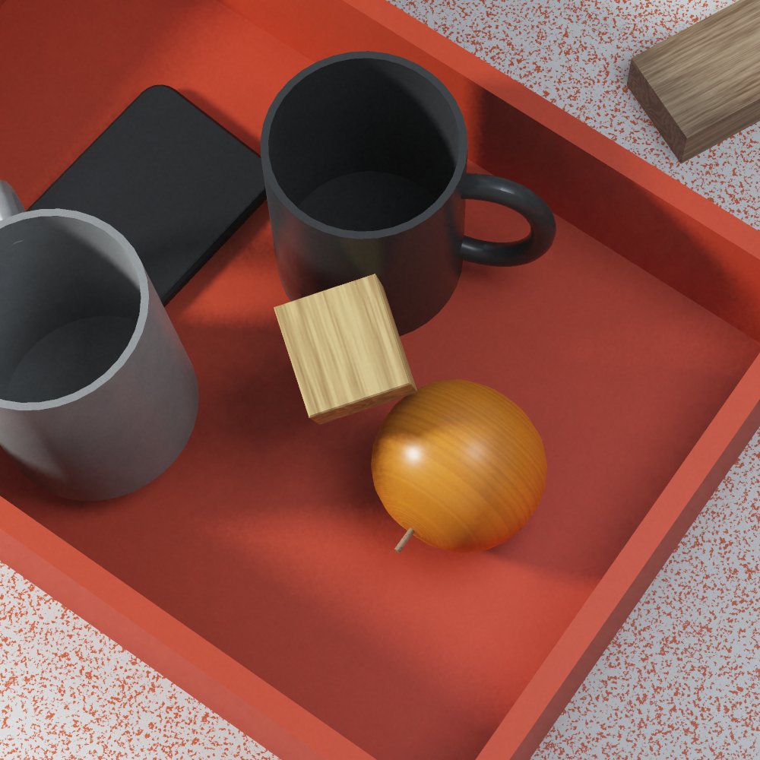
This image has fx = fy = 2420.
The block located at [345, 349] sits 887 mm from the camera.
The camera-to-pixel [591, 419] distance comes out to 976 mm.
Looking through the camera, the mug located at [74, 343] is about 975 mm away.
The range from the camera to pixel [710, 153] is 1019 mm.
